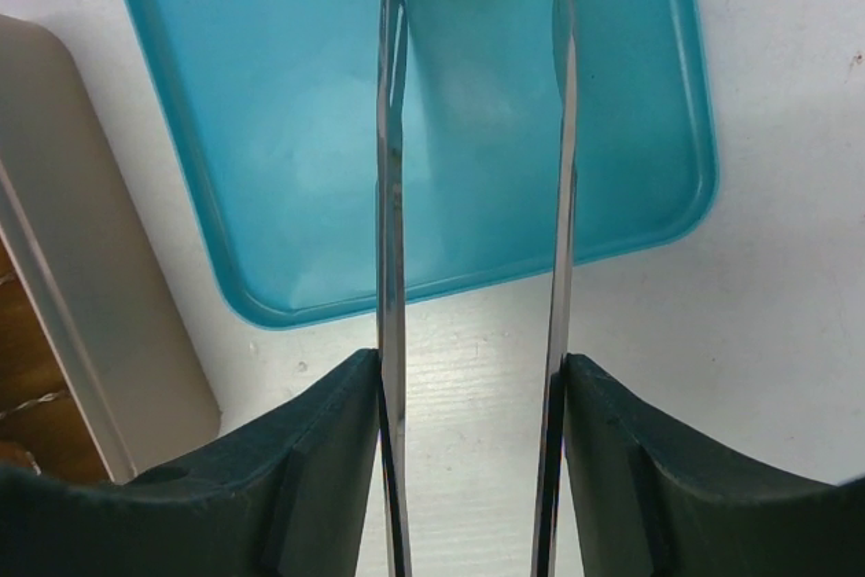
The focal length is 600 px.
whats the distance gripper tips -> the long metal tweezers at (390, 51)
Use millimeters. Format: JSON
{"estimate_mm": 121}
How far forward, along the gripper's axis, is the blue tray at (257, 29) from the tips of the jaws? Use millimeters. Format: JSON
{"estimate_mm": 127}
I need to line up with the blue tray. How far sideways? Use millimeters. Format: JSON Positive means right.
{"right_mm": -78}
